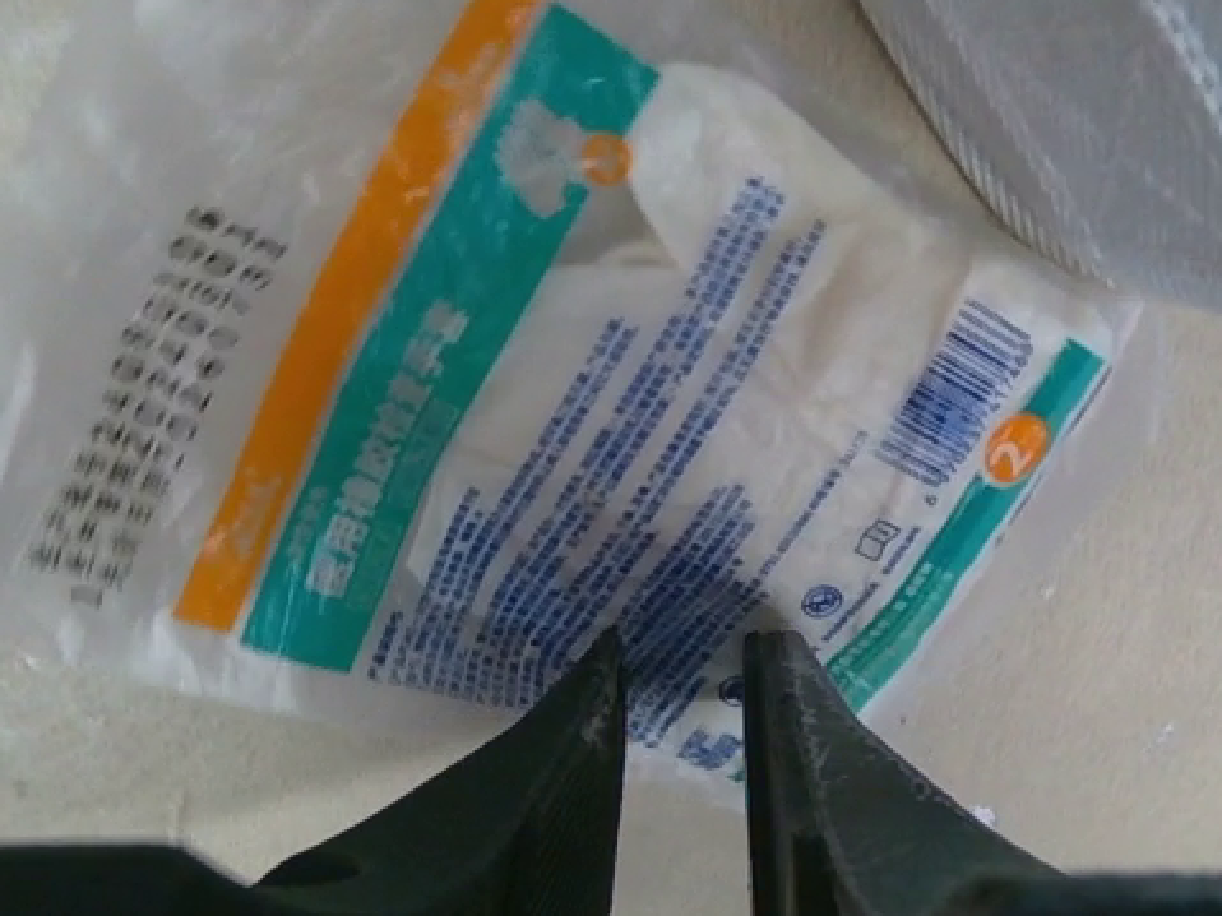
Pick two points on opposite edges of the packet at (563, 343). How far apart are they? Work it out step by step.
True size ≈ 14.5 cm
Opposite edges: (12, 182), (1085, 496)
Apparent size = sqrt((1085 - 12)^2 + (496 - 182)^2) = 1118 px
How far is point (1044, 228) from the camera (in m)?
0.134
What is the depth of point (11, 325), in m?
0.115
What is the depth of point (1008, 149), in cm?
12.1
